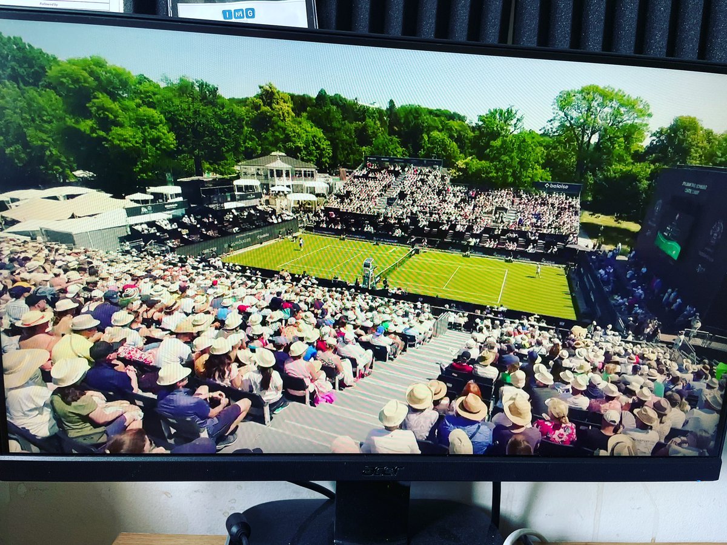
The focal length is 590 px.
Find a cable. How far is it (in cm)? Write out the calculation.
Position in the image: (315, 487)
Edges: (288, 480), (335, 495)
Apparent size = sqrt((335 - 288)^2 + (495 - 480)^2) = 49 px
Physical size: about 6.0 cm
Distance = focal length * physical size / apparent size = 590 * 6.0 / 49 = 72.2 cm
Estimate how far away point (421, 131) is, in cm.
57.8
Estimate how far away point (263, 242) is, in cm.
60.0
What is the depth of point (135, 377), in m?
0.581
